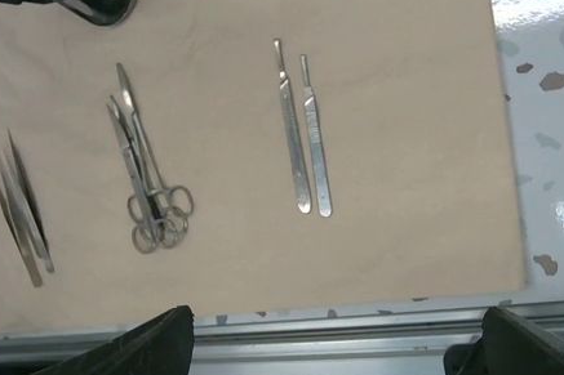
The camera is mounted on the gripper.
Q: Tell me how much farther the gripper must advance to line up with the slim silver instrument near [287, 101].
A: 26.6 cm
Q: Relative to my fingertips, how far to the side is the slim silver instrument near [287, 101]?
A: Left: 4.1 cm
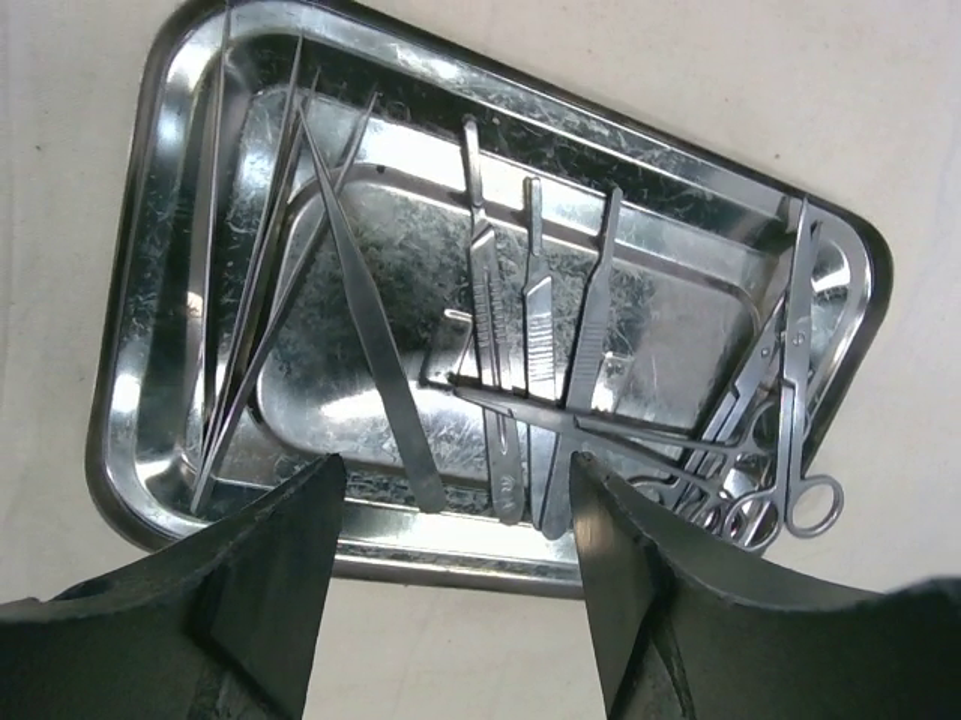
Q: Tell me how much farther the gripper must advance to line up with the scissors near [778, 498].
A: 3.3 cm
Q: Relative to my fingertips, how far to the side is the scissors near [778, 498]?
A: Right: 12.4 cm
